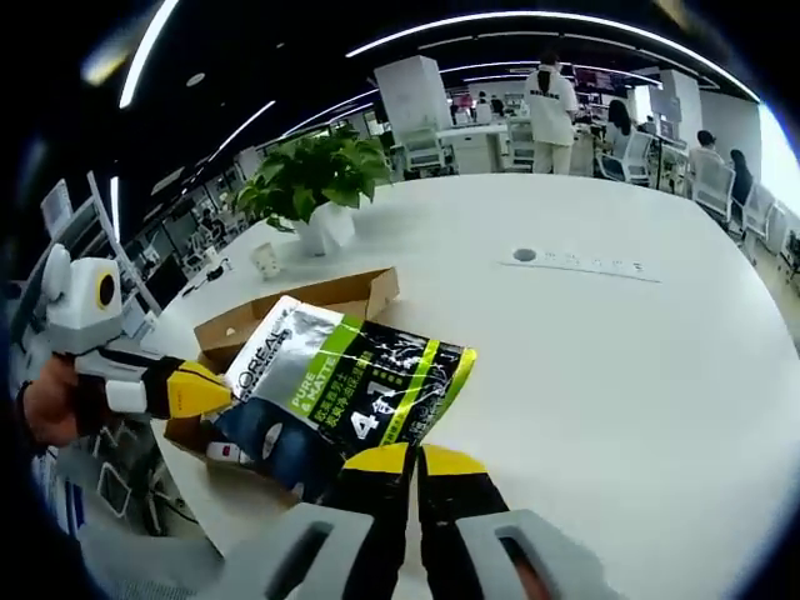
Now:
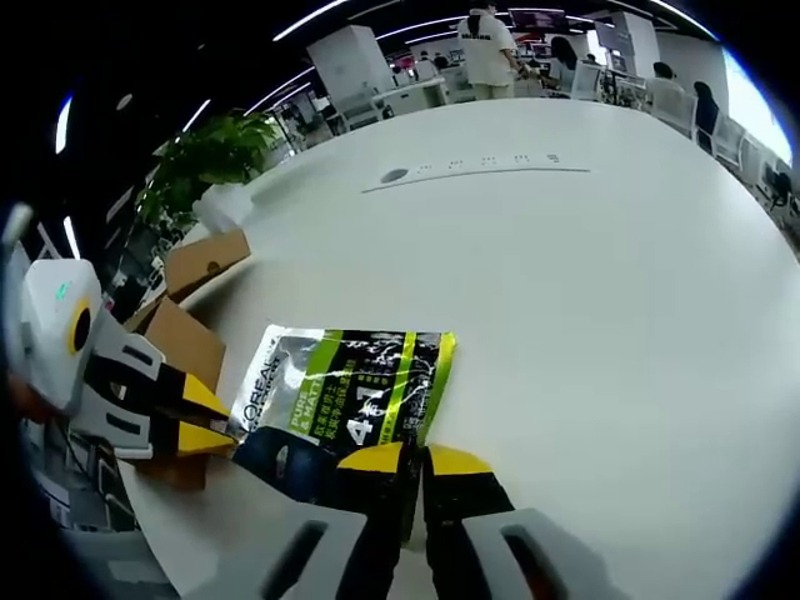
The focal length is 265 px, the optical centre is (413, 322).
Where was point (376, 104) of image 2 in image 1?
[439, 141]
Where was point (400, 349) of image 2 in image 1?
moved
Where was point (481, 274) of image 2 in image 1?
[608, 356]
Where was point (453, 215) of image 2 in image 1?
[583, 308]
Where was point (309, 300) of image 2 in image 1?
[489, 353]
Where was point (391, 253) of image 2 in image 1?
[549, 329]
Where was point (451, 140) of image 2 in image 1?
[557, 226]
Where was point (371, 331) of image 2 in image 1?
moved
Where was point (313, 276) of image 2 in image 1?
[484, 333]
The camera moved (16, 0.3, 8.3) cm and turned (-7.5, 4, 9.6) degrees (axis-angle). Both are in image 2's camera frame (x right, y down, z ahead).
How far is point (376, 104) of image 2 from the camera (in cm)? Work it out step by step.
Same point in image 1: (439, 141)
Lens distortion: too large to triangulate
Depth by eye ≈ 220.6 cm
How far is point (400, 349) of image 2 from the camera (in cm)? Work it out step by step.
Same point in image 1: it moved, so can't triangulate
Depth by eye ≈ 15.5 cm
